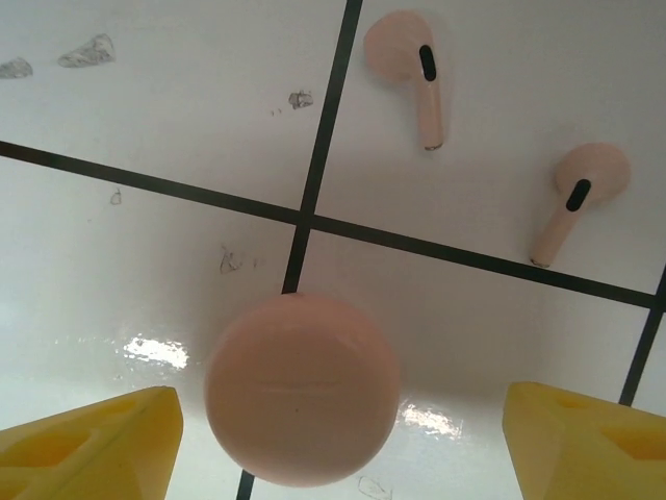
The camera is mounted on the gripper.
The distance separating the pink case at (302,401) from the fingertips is 0.4 in.
